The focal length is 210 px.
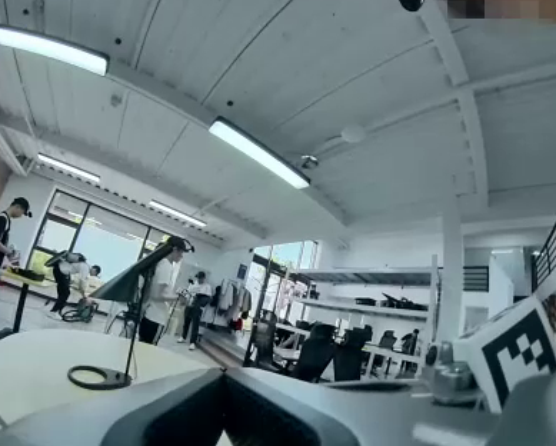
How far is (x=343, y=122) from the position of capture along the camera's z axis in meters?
1.82

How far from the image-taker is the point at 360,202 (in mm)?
2863

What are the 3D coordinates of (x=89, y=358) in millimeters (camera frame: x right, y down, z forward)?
(-656, 484, 480)

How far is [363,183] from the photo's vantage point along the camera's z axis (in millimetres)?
2524

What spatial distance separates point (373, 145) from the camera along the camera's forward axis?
199.8cm

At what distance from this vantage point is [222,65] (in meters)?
1.44

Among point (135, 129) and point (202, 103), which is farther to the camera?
point (135, 129)

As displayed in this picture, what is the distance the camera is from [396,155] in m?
2.04

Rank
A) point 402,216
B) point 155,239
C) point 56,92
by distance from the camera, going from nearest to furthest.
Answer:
point 56,92 < point 402,216 < point 155,239

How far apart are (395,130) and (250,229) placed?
2855 millimetres

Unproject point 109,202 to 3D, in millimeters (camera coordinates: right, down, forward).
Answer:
(-3327, -541, 3495)

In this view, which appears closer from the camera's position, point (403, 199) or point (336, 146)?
point (336, 146)

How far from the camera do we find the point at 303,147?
7.133 ft

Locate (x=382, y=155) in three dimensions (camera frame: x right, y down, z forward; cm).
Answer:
(100.6, -65.1, 208.3)

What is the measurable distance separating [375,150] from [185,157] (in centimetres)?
211.1

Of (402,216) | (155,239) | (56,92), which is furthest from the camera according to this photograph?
(155,239)

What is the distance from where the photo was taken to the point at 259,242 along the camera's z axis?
4.25m

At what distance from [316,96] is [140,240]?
13.338 ft

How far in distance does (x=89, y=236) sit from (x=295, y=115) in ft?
13.66

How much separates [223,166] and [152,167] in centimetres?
114.5

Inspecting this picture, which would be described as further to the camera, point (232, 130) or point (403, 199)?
point (403, 199)

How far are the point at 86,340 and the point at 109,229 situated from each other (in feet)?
12.62

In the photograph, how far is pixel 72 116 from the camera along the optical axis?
1.76m
